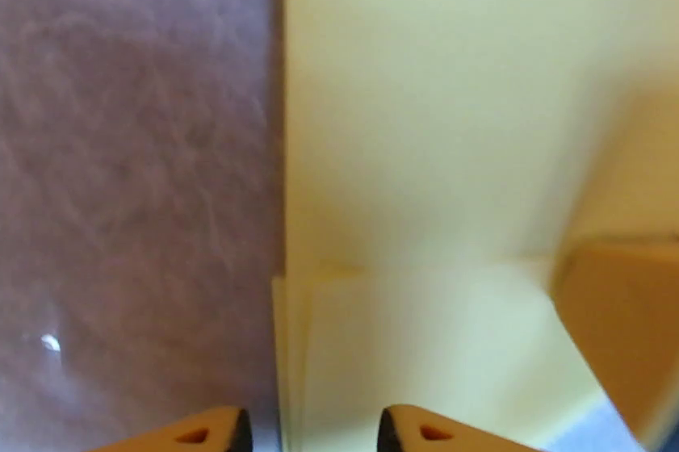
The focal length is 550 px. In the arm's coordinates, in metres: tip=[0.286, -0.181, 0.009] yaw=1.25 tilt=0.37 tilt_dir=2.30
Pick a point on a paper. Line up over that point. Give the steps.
Paper: at (513, 62)
Going straight down, the gripper lands at: (267, 393)
Offset right in the picture ≈ 0.045 m
Offset up in the picture ≈ 0.061 m
Picture right, in the arm's axes = (cos(yaw), sin(yaw)) = (cos(1.25), sin(1.25)) = (0.315, 0.949)
Picture up, in the arm's axes = (-sin(yaw), cos(yaw)) = (-0.949, 0.315)
Move = offset right · picture right + offset up · picture up = 0.045 · (0.315, 0.949) + 0.061 · (-0.949, 0.315) = (-0.044, 0.062) m
Goal = tip + move = (0.286, -0.181) + (-0.044, 0.062) = (0.242, -0.119) m
Length of the move = √((-0.044)² + 0.062²) = 0.076 m
Lined up to begin with (within 0.02 m)? 0.076 ≥ 0.02, so no
